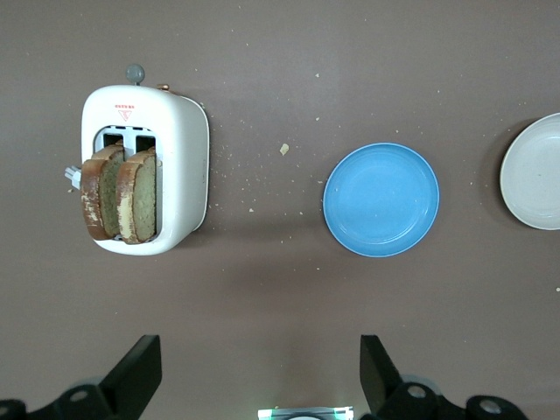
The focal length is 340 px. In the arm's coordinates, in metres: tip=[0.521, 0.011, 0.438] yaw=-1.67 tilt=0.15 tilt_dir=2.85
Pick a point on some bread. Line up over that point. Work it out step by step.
Bread: pixel (100, 171)
Going straight down, the gripper lands at: (283, 189)
Gap right in the image ≈ -0.194 m
Gap up in the image ≈ 0.063 m
Image right, in the arm's axes = (cos(yaw), sin(yaw)) = (cos(-1.67), sin(-1.67)) = (-0.099, -0.995)
Image up, in the arm's axes = (-sin(yaw), cos(yaw)) = (0.995, -0.099)
Move = gap right × image right + gap up × image up = -0.194 × (-0.099, -0.995) + 0.063 × (0.995, -0.099) = (0.082, 0.187) m
New position = tip + move = (0.521, 0.011) + (0.082, 0.187) = (0.603, 0.198) m
Length of the move = √(0.082² + 0.187²) = 0.204 m
Lined up before the move (within 0.02 m)? 0.204 ≥ 0.02, so no
